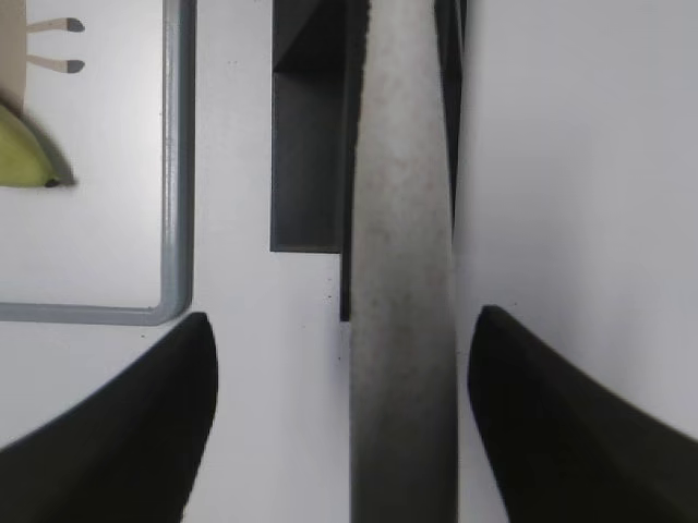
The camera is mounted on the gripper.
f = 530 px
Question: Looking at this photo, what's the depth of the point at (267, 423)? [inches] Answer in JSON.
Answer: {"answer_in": 9.5}

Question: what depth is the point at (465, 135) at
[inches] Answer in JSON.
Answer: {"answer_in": 8.9}

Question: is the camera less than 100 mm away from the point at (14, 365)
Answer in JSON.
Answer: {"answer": false}

